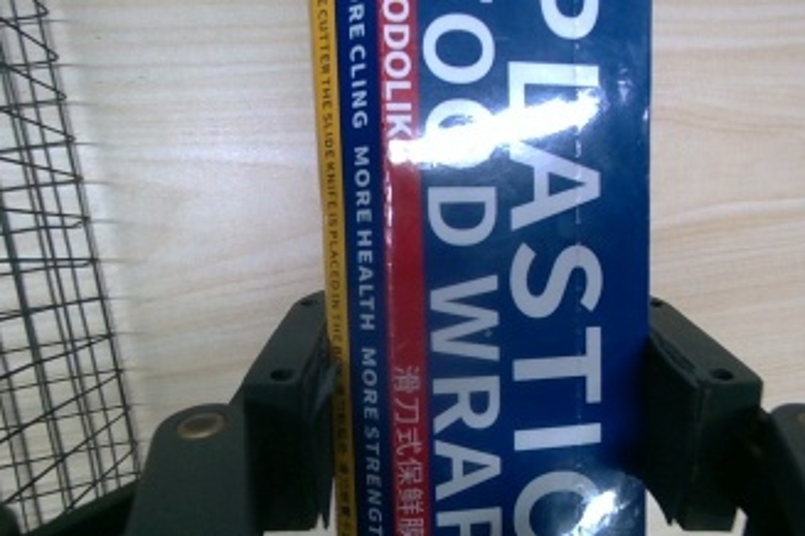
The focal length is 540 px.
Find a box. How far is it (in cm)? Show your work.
Location: (483, 94)
Edge pixels: (328, 295), (646, 295)
Span in pixels = 646 - 328 = 318 px
Actual span ~ 4.7 cm
Distance = focal length * actual span / span in pixels = 540 * 4.7 / 318 = 8.0 cm
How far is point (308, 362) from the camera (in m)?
0.074
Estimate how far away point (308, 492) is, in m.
0.071
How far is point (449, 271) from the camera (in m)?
0.075
